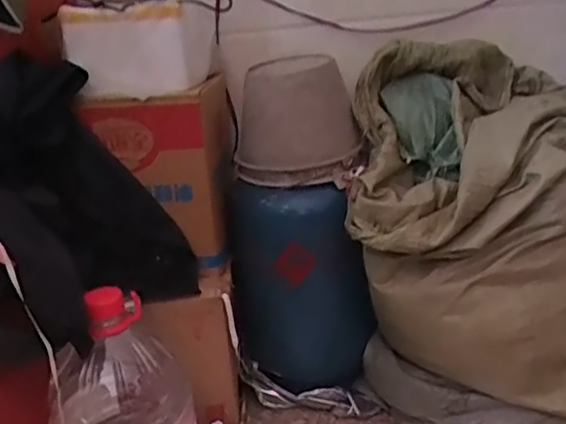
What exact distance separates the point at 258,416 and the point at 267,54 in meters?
0.757

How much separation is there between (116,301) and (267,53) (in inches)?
22.03

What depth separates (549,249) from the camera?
999 mm

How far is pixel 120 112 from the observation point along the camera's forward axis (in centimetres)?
98.5

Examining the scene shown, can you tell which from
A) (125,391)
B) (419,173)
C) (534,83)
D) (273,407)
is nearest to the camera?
(125,391)

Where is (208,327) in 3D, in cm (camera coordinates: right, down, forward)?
(-13.9, 21.6, 107.1)

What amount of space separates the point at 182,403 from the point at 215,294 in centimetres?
20.0

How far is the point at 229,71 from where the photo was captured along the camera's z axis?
1.254 metres

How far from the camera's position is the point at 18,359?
0.821 m

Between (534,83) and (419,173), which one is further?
(534,83)

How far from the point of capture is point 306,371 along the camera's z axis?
4.198 ft

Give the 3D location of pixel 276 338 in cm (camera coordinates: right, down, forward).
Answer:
(-1.5, 27.7, 125.3)

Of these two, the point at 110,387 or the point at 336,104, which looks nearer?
the point at 110,387

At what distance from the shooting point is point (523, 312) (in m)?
0.978

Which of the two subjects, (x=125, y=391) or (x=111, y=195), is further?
(x=111, y=195)

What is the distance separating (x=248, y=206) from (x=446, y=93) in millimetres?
421

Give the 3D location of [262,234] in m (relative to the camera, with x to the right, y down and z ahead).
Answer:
(-0.041, 0.044, 1.130)

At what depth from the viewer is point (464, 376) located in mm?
1003

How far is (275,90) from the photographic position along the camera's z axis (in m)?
1.032

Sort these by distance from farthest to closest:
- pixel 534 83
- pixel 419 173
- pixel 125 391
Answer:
pixel 534 83, pixel 419 173, pixel 125 391

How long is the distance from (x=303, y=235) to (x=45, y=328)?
48.3 centimetres

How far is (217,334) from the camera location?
3.530 ft

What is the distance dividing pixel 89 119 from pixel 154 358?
0.426 m
